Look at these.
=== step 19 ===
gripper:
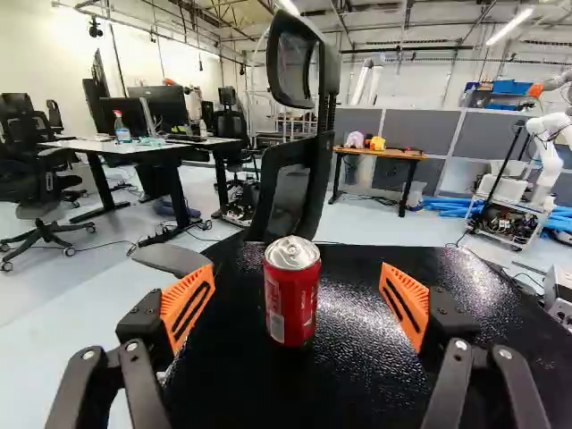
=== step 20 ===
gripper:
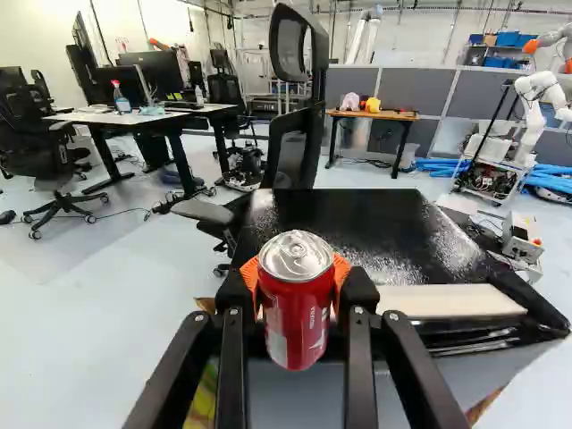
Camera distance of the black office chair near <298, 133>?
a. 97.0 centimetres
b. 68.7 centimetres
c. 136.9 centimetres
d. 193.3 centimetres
b.
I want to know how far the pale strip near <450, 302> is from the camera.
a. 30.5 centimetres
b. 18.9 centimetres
a.
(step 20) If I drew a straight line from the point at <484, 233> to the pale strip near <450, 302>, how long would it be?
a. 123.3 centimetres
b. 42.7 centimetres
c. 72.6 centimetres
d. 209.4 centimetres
a.
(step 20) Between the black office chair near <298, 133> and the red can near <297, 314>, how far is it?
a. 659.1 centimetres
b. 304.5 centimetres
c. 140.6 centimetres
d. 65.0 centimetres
d.
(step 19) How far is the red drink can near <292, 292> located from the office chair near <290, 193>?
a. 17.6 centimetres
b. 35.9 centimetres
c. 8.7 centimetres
b.
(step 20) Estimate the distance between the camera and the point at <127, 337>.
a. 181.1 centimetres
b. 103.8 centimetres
b.
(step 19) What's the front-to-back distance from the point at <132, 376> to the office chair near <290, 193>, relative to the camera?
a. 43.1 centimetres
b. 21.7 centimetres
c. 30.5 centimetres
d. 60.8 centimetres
a.
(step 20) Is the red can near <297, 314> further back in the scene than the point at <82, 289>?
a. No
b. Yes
a.
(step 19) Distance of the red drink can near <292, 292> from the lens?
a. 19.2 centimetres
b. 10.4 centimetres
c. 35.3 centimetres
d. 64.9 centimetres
a.
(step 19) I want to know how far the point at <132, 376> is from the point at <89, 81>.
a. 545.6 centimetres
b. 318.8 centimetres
a.
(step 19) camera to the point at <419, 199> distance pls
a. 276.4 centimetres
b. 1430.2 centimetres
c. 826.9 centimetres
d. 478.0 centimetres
a.
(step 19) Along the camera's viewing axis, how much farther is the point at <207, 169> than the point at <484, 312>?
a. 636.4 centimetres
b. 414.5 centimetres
b.
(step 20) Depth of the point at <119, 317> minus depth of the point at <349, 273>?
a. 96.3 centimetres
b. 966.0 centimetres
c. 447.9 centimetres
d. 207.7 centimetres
a.
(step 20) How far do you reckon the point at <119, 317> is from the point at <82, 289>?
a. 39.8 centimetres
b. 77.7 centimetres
a.
